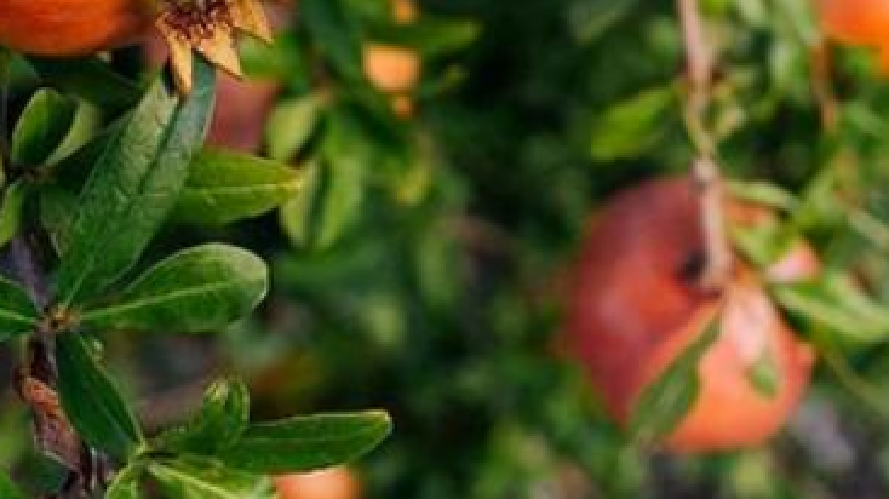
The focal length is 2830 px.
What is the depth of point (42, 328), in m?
0.557
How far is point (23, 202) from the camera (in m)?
0.575
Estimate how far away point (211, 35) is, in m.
0.556
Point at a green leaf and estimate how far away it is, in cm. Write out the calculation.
Pixel: (134, 187)
Opposite edges: (66, 304), (207, 64)
Size in pixels = sqrt((207 - 66)^2 + (304 - 64)^2) = 278 px
Actual size: about 5.5 cm
Depth = focal length * actual size / size in pixels = 2830 * 5.5 / 278 = 56.0 cm
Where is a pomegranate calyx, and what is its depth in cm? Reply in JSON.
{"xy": [219, 23], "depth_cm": 55.6}
